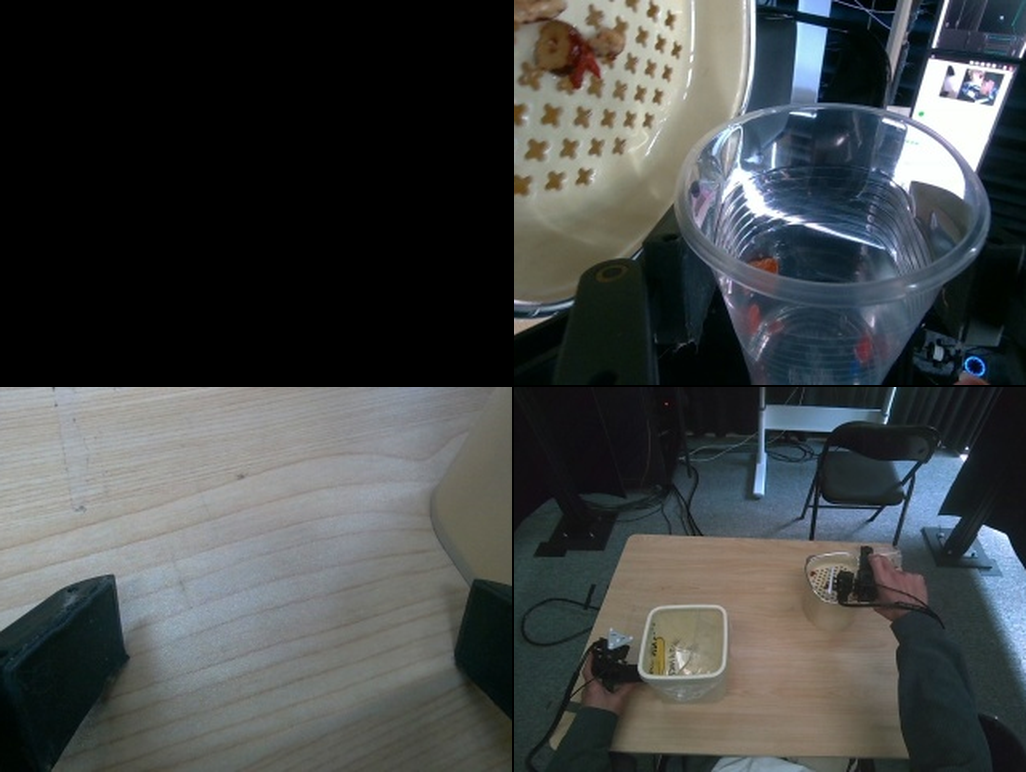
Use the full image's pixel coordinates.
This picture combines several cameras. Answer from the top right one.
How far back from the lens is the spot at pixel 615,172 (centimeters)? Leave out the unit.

13.7

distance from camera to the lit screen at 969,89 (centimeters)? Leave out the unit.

156.0

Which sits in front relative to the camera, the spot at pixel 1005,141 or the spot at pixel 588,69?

spot at pixel 588,69

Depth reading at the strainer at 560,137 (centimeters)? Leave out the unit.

11.1

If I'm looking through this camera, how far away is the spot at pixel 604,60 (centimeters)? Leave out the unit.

11.7

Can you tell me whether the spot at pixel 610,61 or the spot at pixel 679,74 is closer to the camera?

spot at pixel 610,61

